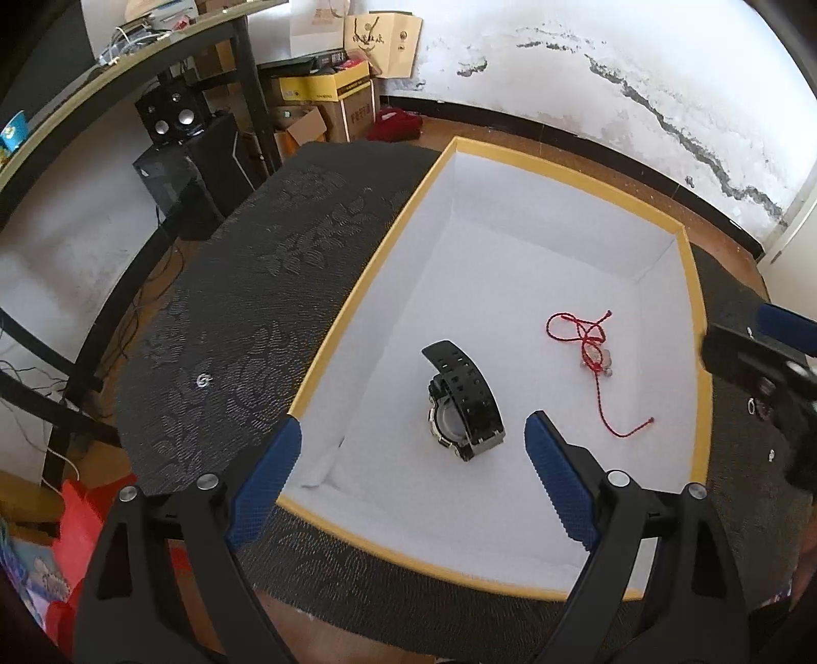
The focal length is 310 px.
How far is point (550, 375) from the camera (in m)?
0.25
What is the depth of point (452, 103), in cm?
122.7
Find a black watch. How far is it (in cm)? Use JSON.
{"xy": [462, 404], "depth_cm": 18.0}
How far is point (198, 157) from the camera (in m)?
0.62
